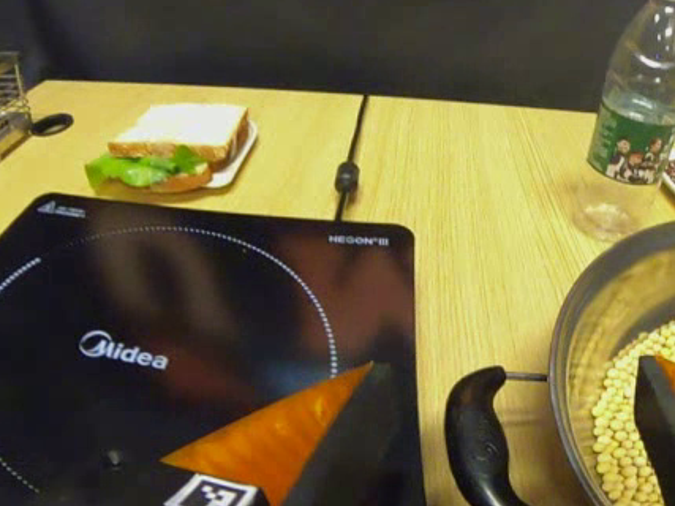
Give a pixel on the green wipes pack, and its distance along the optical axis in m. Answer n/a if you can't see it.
n/a
In three-dimensional space, how far apart are the black induction cooktop seen at [125, 320] and pixel [618, 445], in m? Tell me briefly. Answer n/a if you can't see it.
About 0.233m, straight-line.
Point to a plate, then give the depth in m. Answer n/a if you can't see it.
[237, 158], 0.440m
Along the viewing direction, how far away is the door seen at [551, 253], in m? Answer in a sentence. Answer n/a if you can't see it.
n/a
